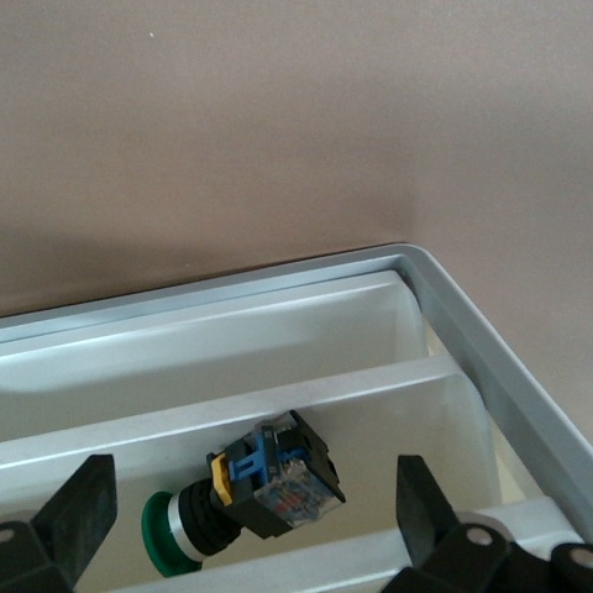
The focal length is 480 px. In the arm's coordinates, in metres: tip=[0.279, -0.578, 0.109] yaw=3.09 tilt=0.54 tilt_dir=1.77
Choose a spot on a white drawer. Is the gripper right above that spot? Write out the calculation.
White drawer: at (184, 420)
Where the gripper would land: (256, 482)
Gap right in the image ≈ -0.025 m
Gap up in the image ≈ 0.001 m
Image right, in the arm's axes = (cos(yaw), sin(yaw)) = (cos(3.09), sin(3.09)) = (-0.999, 0.052)
Image up, in the arm's axes = (-sin(yaw), cos(yaw)) = (-0.052, -0.999)
Move = gap right × image right + gap up × image up = -0.025 × (-0.999, 0.052) + 0.001 × (-0.052, -0.999) = (0.025, -0.002) m
Target = tip + move = (0.279, -0.578) + (0.025, -0.002) = (0.304, -0.580) m
Length of the move = √(0.025² + (-0.002)²) = 0.025 m
Lined up (within 0.02 m)? 0.025 ≥ 0.02, so no
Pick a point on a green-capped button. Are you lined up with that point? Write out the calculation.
Green-capped button: at (167, 550)
Where the gripper would land: (256, 482)
Gap right in the image ≈ -0.039 m
Gap up in the image ≈ -0.046 m
Image right, in the arm's axes = (cos(yaw), sin(yaw)) = (cos(3.09), sin(3.09)) = (-0.999, 0.052)
Image up, in the arm's axes = (-sin(yaw), cos(yaw)) = (-0.052, -0.999)
Move = gap right × image right + gap up × image up = -0.039 × (-0.999, 0.052) + (-0.046) × (-0.052, -0.999) = (0.041, 0.044) m
Target = tip + move = (0.279, -0.578) + (0.041, 0.044) = (0.320, -0.534) m
Length of the move = √(0.041² + 0.044²) = 0.060 m
Lined up (within 0.02 m)? 0.060 ≥ 0.02, so no
